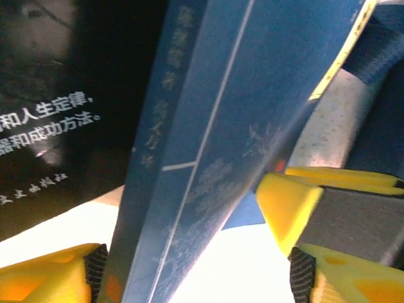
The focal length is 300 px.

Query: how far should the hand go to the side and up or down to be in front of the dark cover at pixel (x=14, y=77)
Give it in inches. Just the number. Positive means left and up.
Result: [+1.7, +2.2]
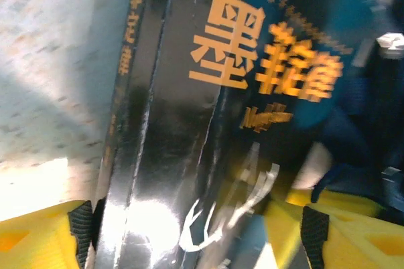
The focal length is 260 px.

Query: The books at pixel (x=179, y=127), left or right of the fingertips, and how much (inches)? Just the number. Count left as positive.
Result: +0.2
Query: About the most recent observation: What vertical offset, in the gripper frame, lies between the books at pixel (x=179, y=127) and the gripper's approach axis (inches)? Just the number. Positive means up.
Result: +1.2
